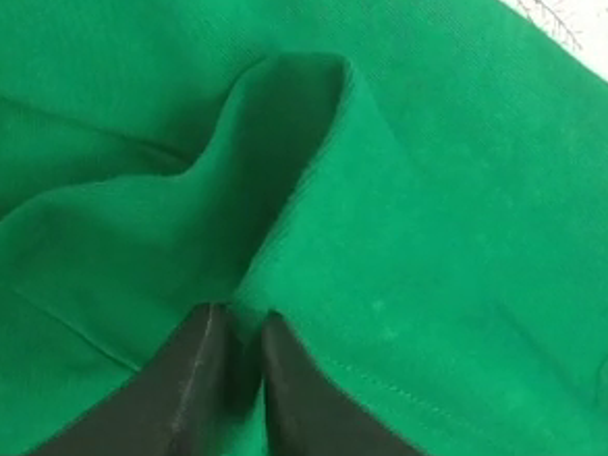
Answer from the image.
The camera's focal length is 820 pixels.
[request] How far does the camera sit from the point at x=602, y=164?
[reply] 23.2 centimeters.
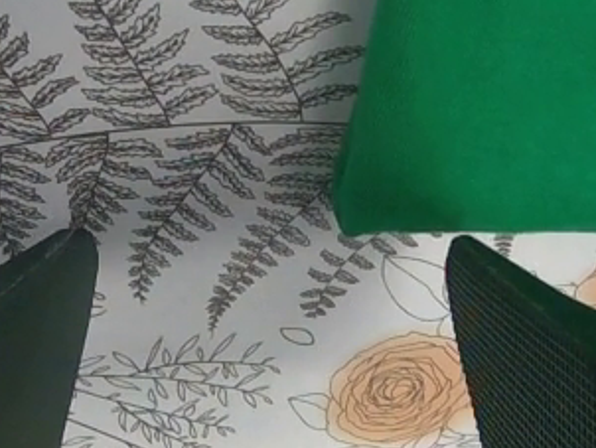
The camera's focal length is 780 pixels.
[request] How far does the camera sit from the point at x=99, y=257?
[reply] 15.5 centimeters.
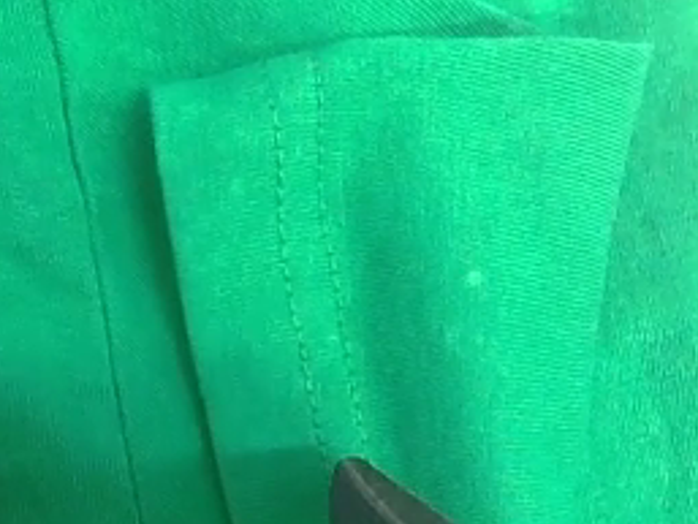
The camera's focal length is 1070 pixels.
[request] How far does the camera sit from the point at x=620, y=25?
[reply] 17.6 centimeters.
